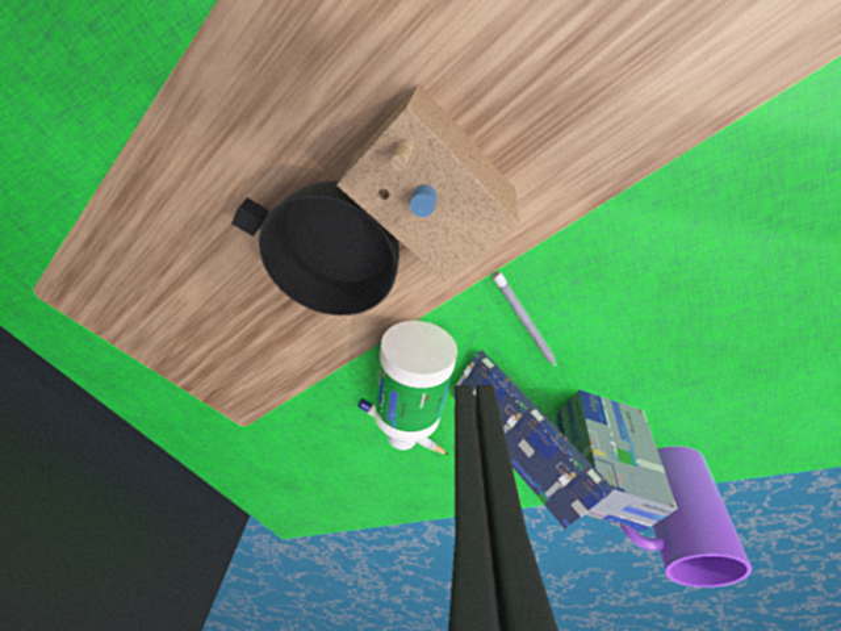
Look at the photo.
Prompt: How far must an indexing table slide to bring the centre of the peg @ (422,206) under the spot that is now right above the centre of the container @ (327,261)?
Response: roughly 9.2 cm

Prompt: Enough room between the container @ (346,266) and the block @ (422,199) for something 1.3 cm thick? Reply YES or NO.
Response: NO

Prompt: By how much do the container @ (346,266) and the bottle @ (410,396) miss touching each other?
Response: roughly 3.5 cm

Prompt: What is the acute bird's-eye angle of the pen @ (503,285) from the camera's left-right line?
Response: roughly 56 deg

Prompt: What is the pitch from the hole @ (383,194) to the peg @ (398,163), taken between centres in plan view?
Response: roughly 3.2 cm

